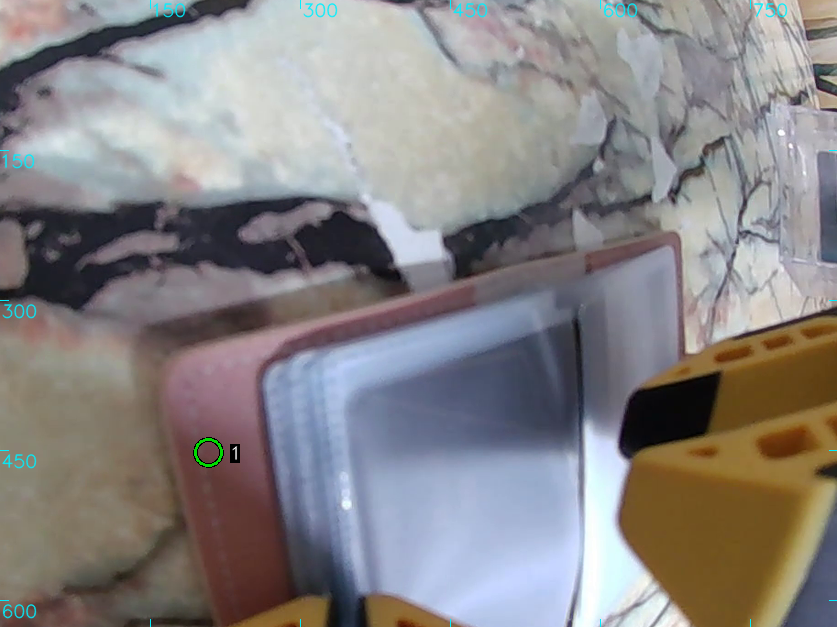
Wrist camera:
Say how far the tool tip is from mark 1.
3.1 centimetres
